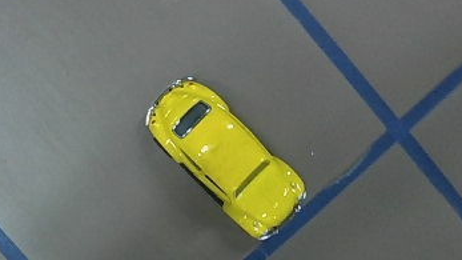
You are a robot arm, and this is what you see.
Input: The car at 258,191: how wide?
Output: 43 millimeters
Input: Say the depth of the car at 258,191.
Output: 367 millimeters
